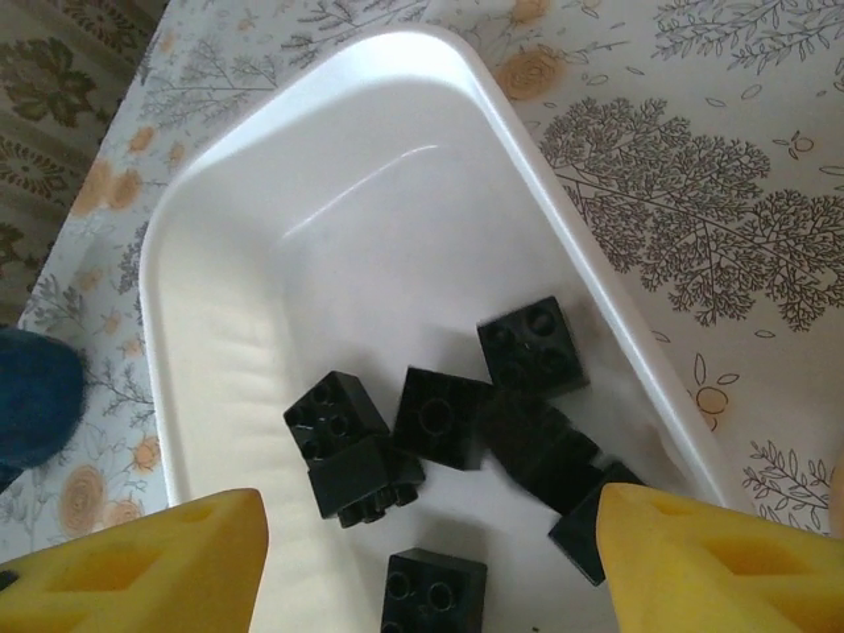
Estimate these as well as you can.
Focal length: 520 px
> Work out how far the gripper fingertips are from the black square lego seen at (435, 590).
0.101 m
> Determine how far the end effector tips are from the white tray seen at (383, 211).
0.180 m
